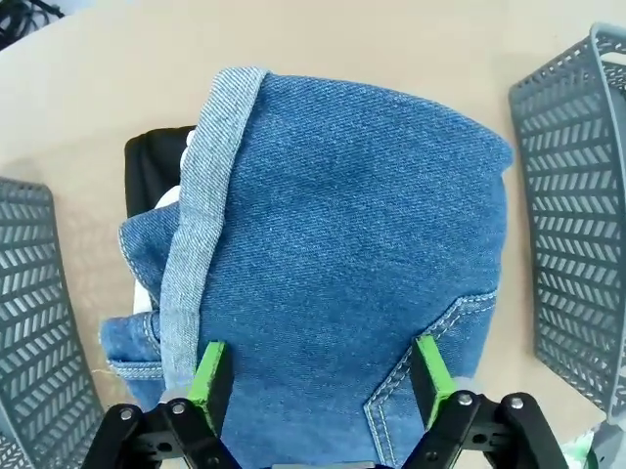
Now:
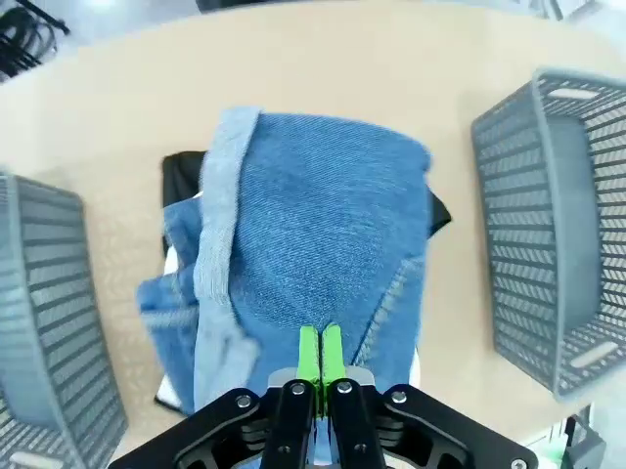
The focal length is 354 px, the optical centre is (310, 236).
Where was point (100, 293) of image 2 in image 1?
[74, 300]
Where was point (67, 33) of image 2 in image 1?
[61, 17]
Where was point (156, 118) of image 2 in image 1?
[131, 91]
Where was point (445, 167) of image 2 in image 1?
hidden
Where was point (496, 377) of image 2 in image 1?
[533, 385]
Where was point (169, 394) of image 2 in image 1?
hidden
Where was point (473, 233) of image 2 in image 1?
[515, 220]
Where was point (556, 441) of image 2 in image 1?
[581, 440]
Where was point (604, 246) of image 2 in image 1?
out of view
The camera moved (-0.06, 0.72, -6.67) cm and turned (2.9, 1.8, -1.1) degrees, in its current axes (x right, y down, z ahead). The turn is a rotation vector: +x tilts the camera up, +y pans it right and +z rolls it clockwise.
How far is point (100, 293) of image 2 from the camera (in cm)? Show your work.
Match in image 1: (74, 300)
Lens distortion: too large to triangulate
Depth ≈ 32.5 cm
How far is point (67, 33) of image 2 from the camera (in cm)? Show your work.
Match in image 1: (61, 17)
Lens distortion: too large to triangulate
Depth ≈ 109.2 cm
